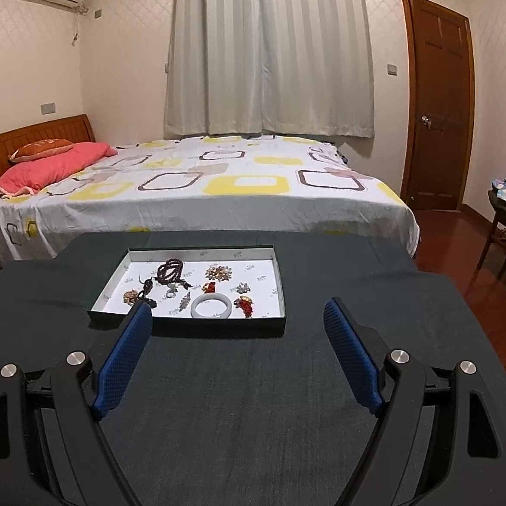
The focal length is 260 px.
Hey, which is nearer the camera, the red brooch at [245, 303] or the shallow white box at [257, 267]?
The nearer one is the red brooch.
